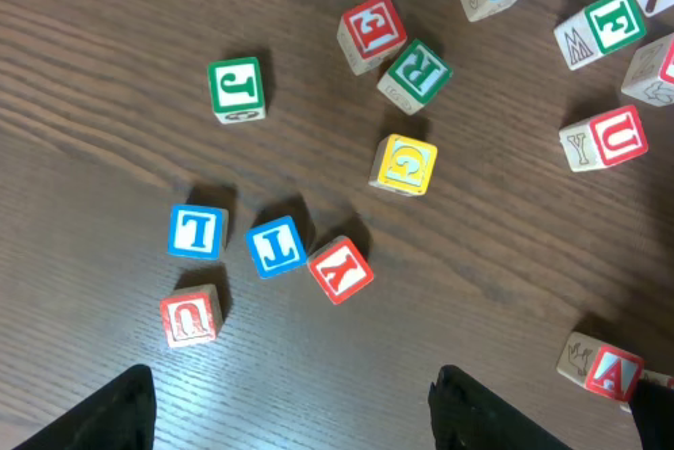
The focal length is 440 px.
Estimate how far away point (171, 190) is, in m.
0.29
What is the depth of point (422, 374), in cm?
29.9
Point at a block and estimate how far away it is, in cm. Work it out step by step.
Location: (372, 37)
Opposite edges: (342, 48), (399, 20)
Apparent size = sqrt((399 - 342)^2 + (48 - 20)^2) = 64 px
Physical size ≈ 3.7 cm
Distance from the camera = focal length * physical size / apparent size = 440 * 3.7 / 64 = 25.4 cm
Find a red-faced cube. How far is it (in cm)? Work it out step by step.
Location: (343, 274)
Opposite edges: (324, 247), (356, 291)
Apparent size = sqrt((356 - 324)^2 + (291 - 247)^2) = 54 px
Physical size ≈ 3.3 cm
Distance from the camera = focal length * physical size / apparent size = 440 * 3.3 / 54 = 26.9 cm
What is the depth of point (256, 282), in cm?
29.4
